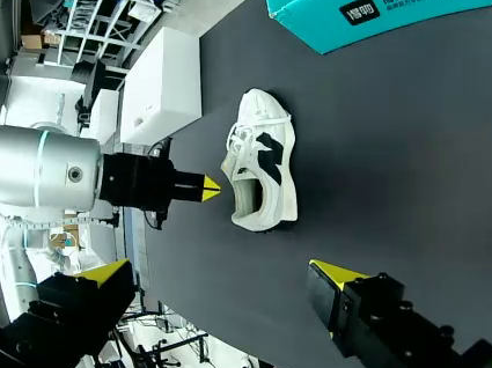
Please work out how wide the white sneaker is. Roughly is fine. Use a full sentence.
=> The breadth of the white sneaker is about 129 millimetres.
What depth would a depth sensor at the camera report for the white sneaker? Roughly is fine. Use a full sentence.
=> The distance from the camera to the white sneaker is 417 millimetres.
